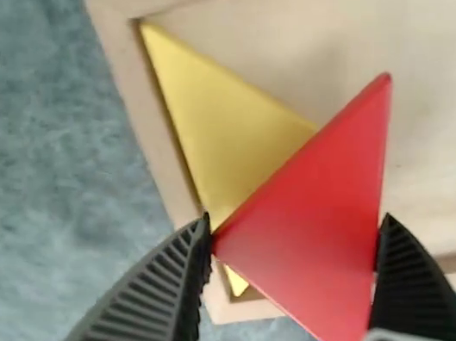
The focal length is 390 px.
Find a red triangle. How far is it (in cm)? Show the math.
Pixel: (301, 238)
Edges: (240, 208), (377, 221)
Apparent span = √((377 − 240)² + (221 − 208)²) = 138 px
Actual span ≈ 3.9 cm
Depth = focal length × actual span ÷ apparent span = 390 × 3.9 ÷ 138 = 11.0 cm
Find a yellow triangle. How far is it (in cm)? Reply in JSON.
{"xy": [238, 134], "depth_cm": 11.6}
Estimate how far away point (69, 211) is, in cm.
14.4
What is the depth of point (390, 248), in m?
0.105
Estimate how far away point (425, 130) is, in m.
0.121
